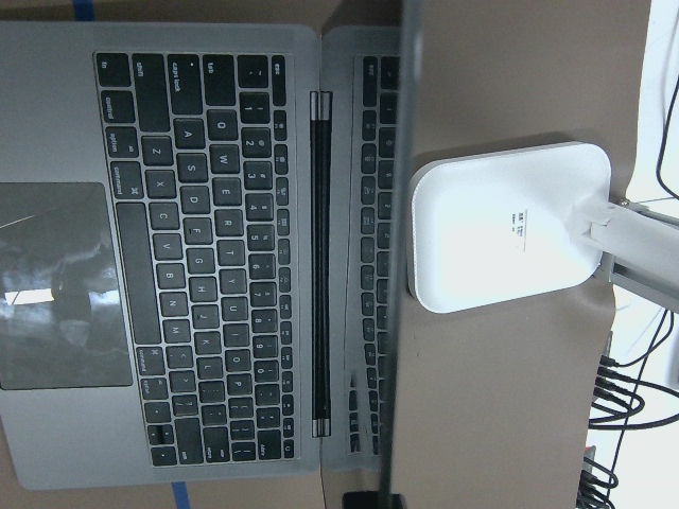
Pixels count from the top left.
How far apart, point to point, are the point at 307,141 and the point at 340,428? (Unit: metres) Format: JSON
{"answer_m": 0.235}
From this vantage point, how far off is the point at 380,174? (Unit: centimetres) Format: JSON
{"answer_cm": 34.2}
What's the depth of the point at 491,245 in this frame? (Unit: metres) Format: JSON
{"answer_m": 0.379}
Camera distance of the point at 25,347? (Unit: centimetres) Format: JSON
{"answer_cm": 32.2}
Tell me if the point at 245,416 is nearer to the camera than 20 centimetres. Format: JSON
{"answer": false}
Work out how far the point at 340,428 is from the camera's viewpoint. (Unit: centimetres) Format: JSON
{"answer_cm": 40.7}
